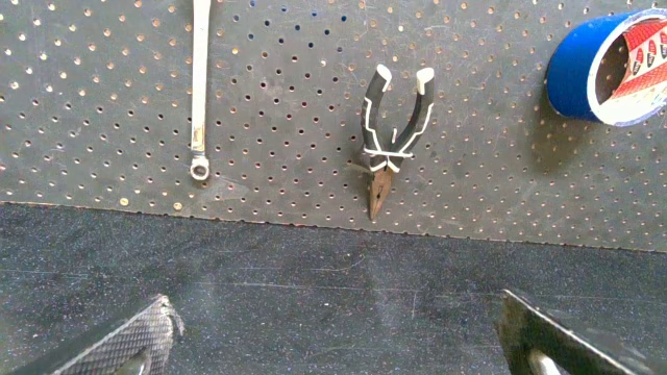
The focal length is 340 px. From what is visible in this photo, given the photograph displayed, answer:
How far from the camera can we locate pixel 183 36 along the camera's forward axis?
29.1 cm

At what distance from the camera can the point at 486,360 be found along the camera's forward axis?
270mm

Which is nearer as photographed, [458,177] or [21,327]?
[21,327]

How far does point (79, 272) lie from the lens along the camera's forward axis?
11.10 inches

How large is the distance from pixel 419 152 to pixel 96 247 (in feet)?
1.067

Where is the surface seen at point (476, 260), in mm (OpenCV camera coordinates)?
(166, 80, 374)

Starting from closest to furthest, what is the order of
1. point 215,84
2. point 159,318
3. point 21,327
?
point 159,318, point 21,327, point 215,84

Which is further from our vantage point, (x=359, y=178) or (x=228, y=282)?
(x=359, y=178)

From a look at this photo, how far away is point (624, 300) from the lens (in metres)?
0.357

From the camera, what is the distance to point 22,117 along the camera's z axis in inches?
12.03

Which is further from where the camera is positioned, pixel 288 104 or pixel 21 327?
pixel 288 104

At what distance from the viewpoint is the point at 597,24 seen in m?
0.289

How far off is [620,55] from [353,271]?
12.72 inches

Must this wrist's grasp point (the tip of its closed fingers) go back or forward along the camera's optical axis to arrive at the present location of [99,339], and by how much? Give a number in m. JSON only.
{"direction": "back", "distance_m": 0.027}

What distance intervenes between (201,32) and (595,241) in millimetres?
484

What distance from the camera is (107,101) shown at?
0.307 m

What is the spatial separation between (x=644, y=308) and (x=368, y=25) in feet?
1.325

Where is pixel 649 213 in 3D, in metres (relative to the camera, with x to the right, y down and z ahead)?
(0.377, 0.029, 0.392)

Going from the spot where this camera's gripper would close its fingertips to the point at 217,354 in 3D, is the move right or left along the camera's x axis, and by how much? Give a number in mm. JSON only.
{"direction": "left", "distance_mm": 79}

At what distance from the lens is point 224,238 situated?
0.345 m

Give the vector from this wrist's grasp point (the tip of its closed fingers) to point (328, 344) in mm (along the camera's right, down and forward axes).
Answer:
(1, 85, 165)

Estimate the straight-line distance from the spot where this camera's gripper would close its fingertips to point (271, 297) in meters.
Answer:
0.209

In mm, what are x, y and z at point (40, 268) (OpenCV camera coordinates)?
(-241, 67, 280)

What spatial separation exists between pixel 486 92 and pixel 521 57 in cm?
4.3

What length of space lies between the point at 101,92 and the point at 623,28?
44.6cm

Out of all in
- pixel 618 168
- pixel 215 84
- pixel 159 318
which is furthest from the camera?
pixel 618 168

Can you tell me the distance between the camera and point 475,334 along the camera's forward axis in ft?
0.953
